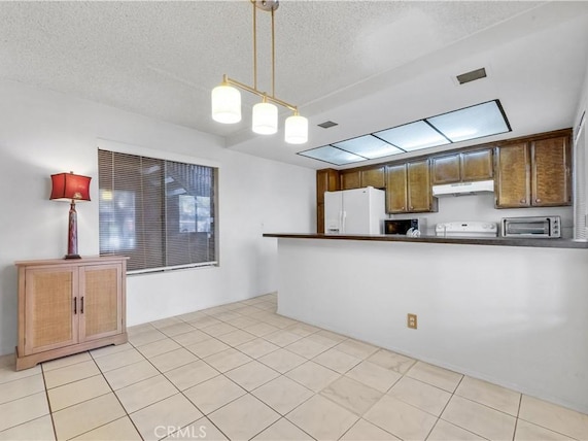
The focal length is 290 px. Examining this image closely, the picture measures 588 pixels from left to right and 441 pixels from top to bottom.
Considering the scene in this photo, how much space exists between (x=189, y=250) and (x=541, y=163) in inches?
187

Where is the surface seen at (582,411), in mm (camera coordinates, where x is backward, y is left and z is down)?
(-1888, -1796, 1193)

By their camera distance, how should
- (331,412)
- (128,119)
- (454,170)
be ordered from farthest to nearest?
(454,170) → (128,119) → (331,412)

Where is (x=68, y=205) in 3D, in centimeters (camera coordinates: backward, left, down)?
(-286, 234, -16)

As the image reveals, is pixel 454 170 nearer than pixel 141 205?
No

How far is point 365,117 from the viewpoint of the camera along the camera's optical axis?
315 cm

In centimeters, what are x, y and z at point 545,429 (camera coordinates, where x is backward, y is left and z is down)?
(-172, -143, 119)

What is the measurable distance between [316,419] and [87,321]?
7.44 ft

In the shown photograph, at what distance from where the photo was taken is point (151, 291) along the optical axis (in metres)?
3.50

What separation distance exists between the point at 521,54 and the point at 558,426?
2.36 m

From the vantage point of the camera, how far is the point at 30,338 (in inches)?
90.1

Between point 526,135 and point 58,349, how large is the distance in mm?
5720

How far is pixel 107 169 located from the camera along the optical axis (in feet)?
10.5

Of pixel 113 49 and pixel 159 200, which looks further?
pixel 159 200

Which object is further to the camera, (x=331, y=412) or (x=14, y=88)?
(x=14, y=88)

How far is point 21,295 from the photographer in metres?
2.26

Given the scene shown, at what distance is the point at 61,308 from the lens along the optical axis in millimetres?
2464

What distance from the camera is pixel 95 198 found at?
3037 millimetres

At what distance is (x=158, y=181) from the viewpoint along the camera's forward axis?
11.9ft

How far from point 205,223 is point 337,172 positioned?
3.03 m

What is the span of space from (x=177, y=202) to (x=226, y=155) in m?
1.08

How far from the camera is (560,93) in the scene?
8.67 feet

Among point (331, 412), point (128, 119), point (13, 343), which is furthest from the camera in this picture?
point (128, 119)
